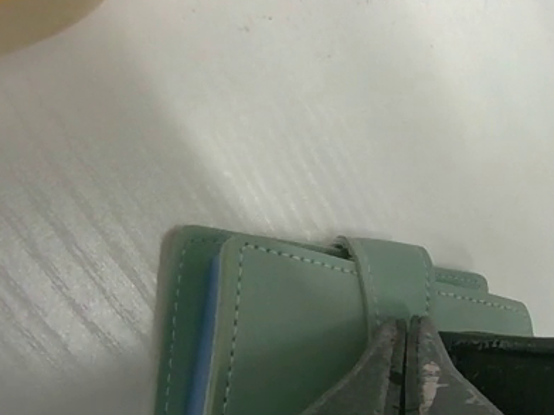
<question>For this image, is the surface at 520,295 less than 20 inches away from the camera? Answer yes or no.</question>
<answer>Yes.</answer>
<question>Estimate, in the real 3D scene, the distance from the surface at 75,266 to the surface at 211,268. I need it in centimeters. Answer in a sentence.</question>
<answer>The actual distance between the surface at 75,266 and the surface at 211,268 is close to 2.6 centimeters.</answer>
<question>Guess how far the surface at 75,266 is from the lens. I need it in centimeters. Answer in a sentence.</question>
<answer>From the lens, the surface at 75,266 is about 13.1 centimeters away.</answer>
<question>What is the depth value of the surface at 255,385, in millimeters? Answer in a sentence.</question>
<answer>The z-distance from the camera to the surface at 255,385 is 127 millimeters.</answer>
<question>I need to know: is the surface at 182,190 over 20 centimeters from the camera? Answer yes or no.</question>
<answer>No.</answer>
